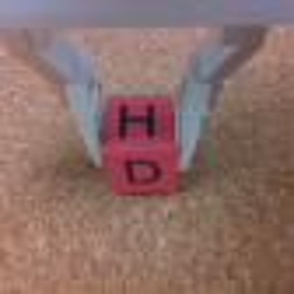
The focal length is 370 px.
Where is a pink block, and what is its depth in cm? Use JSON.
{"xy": [138, 148], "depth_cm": 17.2}
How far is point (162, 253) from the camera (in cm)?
17.1
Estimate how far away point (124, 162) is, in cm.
18.1
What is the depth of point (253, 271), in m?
0.162
